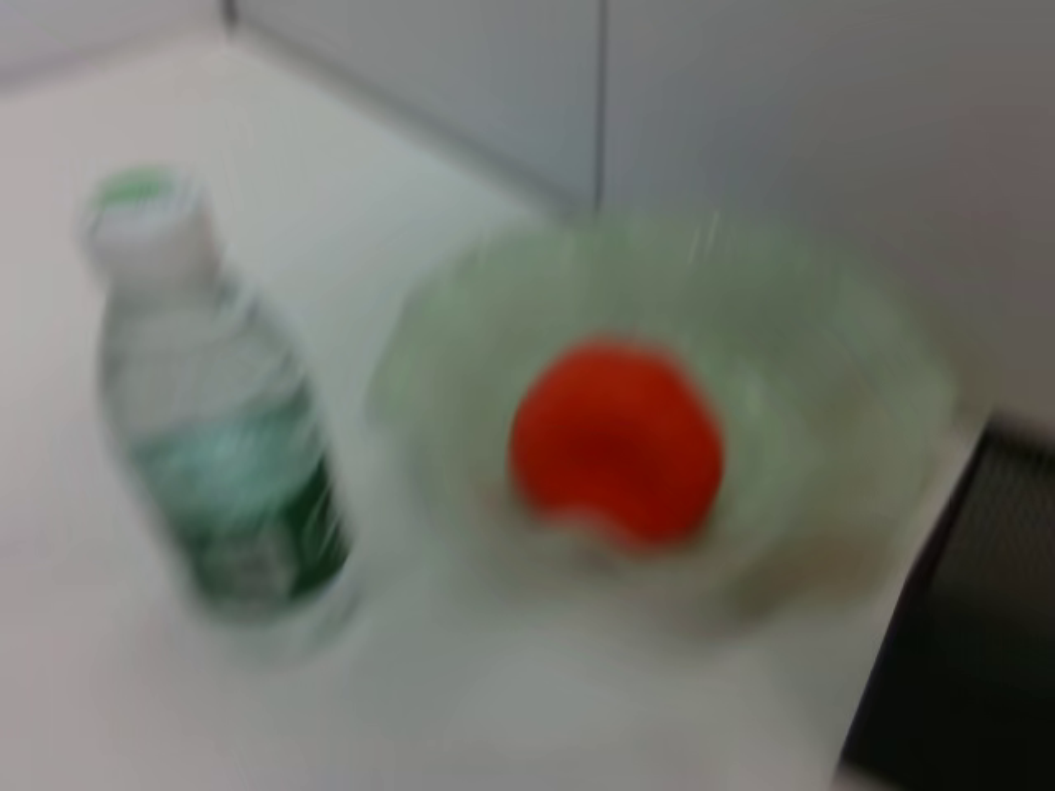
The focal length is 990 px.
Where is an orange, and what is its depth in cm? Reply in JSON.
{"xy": [614, 435], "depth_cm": 35.1}
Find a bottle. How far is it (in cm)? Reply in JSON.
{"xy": [223, 478], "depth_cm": 28.7}
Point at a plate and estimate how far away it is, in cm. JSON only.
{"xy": [825, 346], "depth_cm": 42.1}
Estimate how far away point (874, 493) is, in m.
0.378
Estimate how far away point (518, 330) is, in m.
0.452
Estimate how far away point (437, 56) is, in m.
0.593
